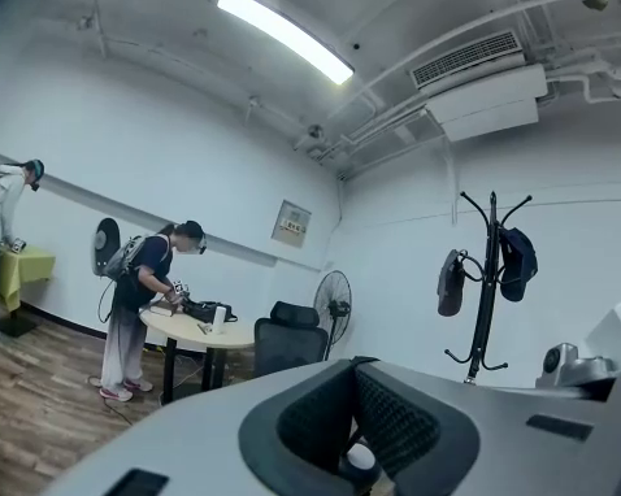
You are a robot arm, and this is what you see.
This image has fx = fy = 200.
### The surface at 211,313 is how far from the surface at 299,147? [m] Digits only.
2.48

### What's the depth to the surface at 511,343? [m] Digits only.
0.82

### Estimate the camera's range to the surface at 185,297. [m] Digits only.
1.48

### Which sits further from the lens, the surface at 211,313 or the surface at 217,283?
surface at 217,283

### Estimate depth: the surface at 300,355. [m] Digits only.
1.28

